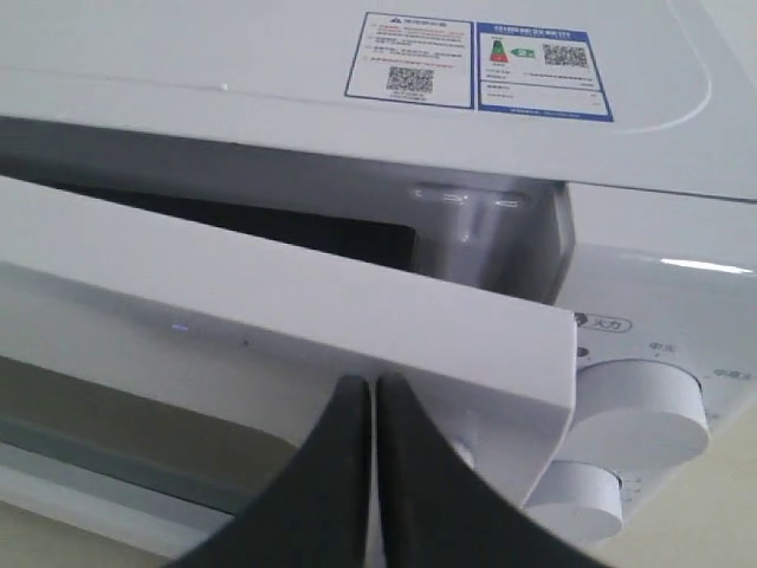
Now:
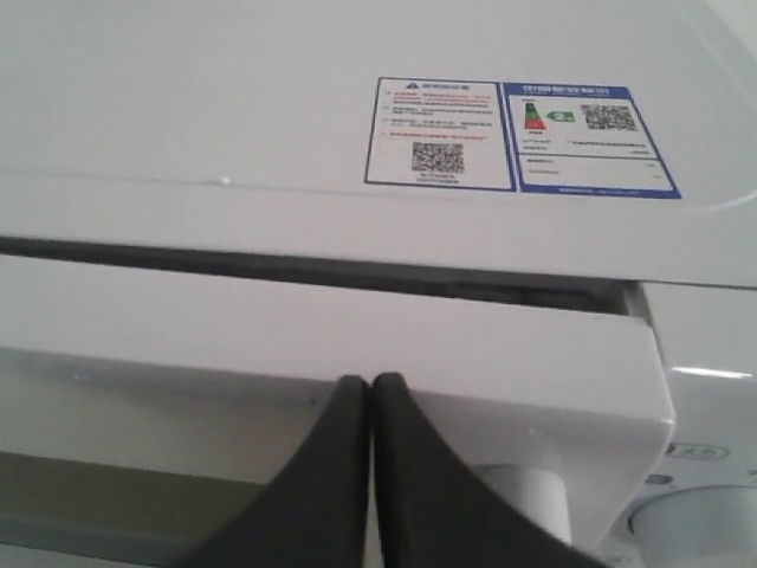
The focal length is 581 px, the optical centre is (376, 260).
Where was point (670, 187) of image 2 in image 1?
[605, 112]
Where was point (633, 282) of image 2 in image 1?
[561, 183]
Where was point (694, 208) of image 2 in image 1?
[623, 130]
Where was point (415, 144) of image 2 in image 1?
[392, 68]
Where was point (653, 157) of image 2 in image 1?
[596, 89]
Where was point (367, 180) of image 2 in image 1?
[346, 94]
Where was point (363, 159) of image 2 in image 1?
[345, 77]
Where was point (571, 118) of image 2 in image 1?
[532, 55]
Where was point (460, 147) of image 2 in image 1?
[431, 72]
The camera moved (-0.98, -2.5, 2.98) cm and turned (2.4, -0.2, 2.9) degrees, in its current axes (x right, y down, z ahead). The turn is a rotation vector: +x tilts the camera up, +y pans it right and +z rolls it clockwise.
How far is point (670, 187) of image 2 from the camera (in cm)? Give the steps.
In image 1: (605, 112)
Lens distortion: small
With the camera's turn undone = (605, 112) rotated by (-2.4, 0.2, -2.9) degrees = (598, 126)
Shift in x = 598 - 670 = -72 px
Pixels from centre = 598 - 376 = 222 px
Depth = (focal length · move right - pixels from centre · move ahead) / shift = (581 · (-0.98) - 222 · 2.98) / (-72) = (-569.38 - 661.56) / (-72) = -1230.94 / (-72) = 17.1 cm
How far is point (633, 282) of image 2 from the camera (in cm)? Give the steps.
In image 1: (561, 183)
Lens distortion: small
With the camera's turn undone = (561, 183) rotated by (-2.4, 0.2, -2.9) degrees = (559, 198)
Shift in y = 198 - 282 = -84 px
Pixels from centre = 198 - 260 = -62 px
Depth = (focal length · move down - pixels from centre · move ahead) / shift = (581 · (-2.5) - (-62) · 2.98) / (-84) = (-1452.5 - (-184.76)) / (-84) = -1267.74 / (-84) = 15.1 cm
